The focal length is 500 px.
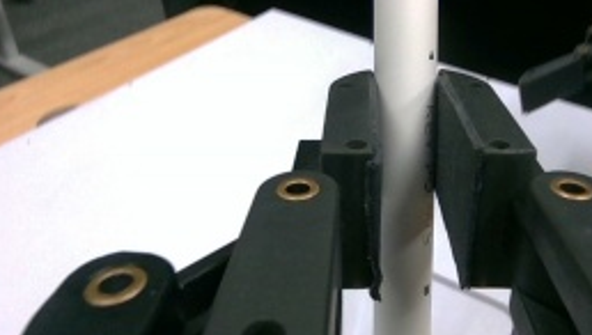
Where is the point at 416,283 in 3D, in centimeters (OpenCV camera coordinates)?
(2.8, 2.7, 11.3)

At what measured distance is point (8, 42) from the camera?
1698 mm

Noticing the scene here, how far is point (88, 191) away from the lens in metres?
0.337

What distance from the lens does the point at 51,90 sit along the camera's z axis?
1.503 ft

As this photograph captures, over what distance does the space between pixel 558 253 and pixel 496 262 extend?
2.1 centimetres

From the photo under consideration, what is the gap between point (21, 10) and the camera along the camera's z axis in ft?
7.024

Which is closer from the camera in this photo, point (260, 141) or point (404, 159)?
point (404, 159)

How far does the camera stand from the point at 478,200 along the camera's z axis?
79 mm

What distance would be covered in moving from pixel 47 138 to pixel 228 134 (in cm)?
12.3

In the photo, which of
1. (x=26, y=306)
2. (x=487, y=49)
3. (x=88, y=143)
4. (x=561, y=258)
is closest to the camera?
(x=561, y=258)

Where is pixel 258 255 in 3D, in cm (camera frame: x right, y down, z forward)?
(-0.4, 1.1, 6.4)

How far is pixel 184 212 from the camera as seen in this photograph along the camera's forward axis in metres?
0.323

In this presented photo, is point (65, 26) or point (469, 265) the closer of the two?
point (469, 265)

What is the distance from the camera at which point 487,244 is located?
82 millimetres

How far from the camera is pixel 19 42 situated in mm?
1908

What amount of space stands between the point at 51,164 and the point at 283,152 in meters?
0.152

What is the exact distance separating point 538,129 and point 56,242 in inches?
13.99
